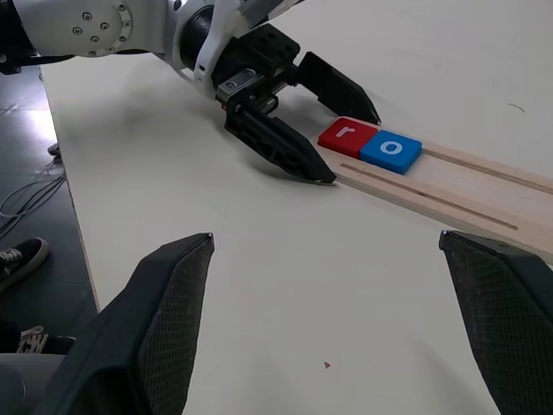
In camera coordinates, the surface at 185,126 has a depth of 12 in.
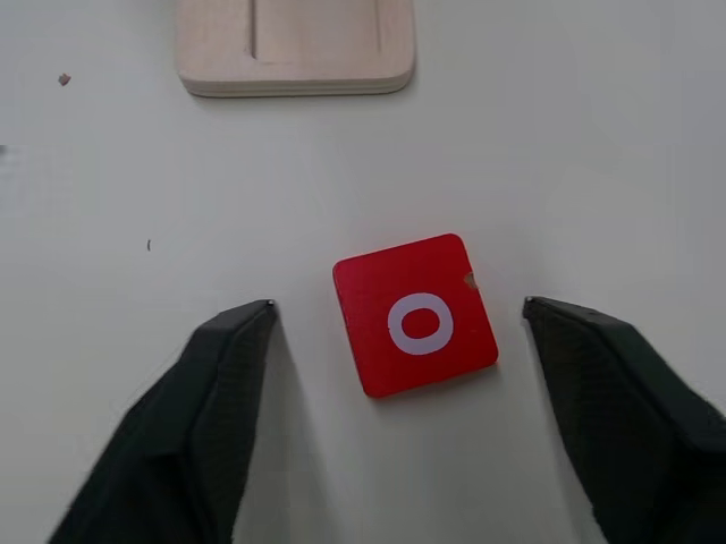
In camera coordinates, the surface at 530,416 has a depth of 4 in.
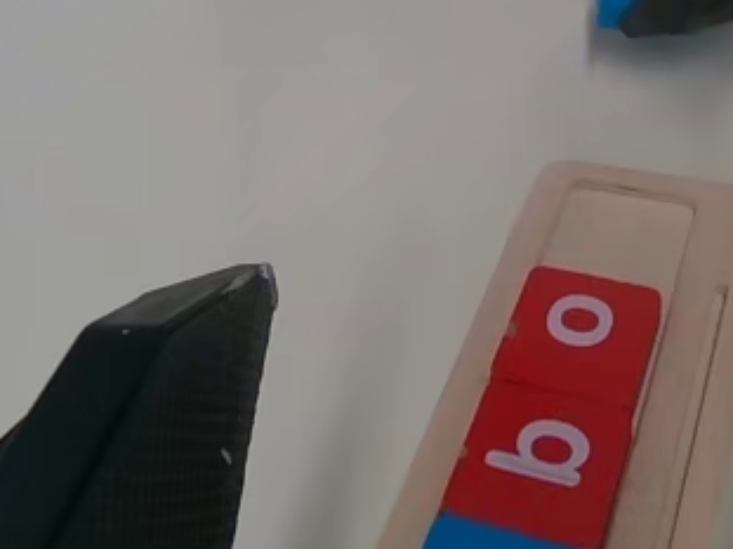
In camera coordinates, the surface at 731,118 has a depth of 9 in.
